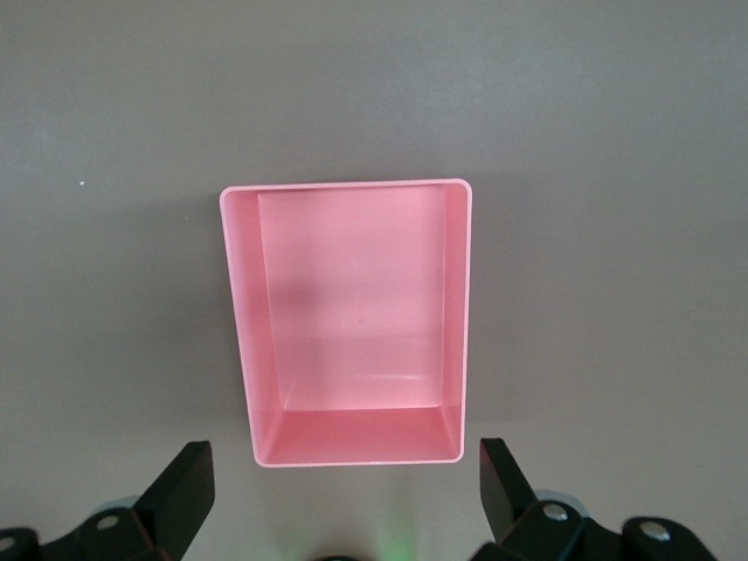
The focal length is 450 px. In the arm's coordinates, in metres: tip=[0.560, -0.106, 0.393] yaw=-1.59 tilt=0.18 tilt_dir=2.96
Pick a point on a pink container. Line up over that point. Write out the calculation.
Pink container: pixel (348, 274)
Where the gripper would land: (373, 238)
Error right in the picture ≈ -0.030 m
Error up in the picture ≈ -0.045 m
Picture right, in the arm's axes = (cos(yaw), sin(yaw)) = (cos(-1.59), sin(-1.59)) = (-0.019, -1.000)
Picture up, in the arm's axes = (-sin(yaw), cos(yaw)) = (1.000, -0.019)
Move = error right * picture right + error up * picture up = -0.030 * (-0.019, -1.000) + (-0.045) * (1.000, -0.019) = (-0.044, 0.031) m
Target = tip + move = (0.560, -0.106) + (-0.044, 0.031) = (0.516, -0.075) m
Length of the move = sqrt((-0.044)^2 + 0.031^2) = 0.054 m
Lined up already (within 0.02 m)? 0.054 >= 0.02, so no
